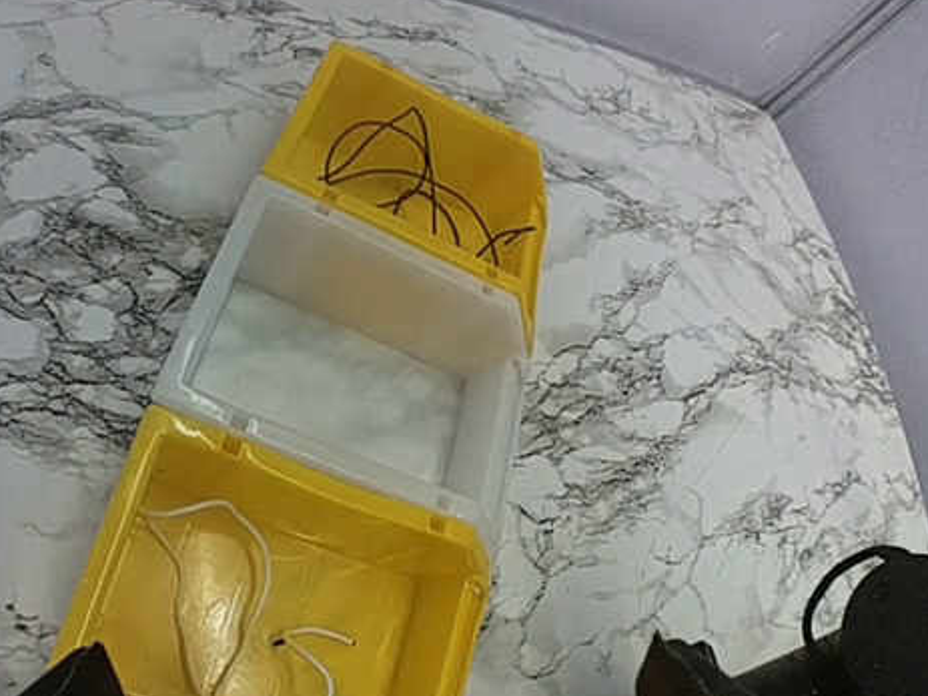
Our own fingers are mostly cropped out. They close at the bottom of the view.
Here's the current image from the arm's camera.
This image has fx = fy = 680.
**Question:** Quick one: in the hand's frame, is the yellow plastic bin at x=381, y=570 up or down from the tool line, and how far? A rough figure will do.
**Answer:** 15 centimetres down

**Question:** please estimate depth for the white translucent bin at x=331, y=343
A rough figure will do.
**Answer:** 37 centimetres

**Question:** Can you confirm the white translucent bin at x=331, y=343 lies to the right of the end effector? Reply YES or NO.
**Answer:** NO

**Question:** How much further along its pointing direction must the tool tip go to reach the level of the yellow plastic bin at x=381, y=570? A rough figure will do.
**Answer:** 19 centimetres

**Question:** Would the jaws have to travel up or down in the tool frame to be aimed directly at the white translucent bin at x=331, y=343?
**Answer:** down

